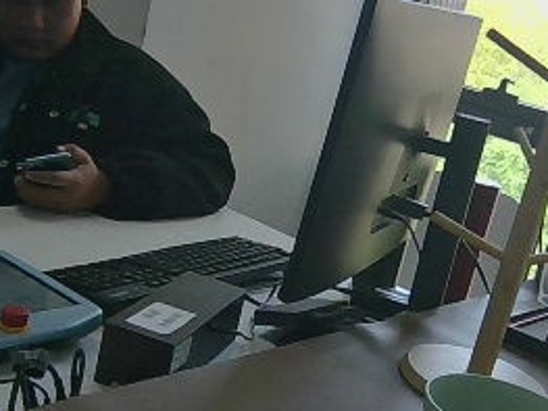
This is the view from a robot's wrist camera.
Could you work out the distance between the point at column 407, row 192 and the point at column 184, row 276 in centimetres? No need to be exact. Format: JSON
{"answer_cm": 30}
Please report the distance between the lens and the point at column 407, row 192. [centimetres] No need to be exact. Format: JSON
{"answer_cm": 123}
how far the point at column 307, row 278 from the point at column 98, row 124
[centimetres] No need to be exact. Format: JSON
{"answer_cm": 81}
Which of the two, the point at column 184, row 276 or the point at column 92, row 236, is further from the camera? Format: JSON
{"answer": "point at column 92, row 236"}
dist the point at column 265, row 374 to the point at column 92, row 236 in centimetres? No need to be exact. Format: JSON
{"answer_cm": 65}
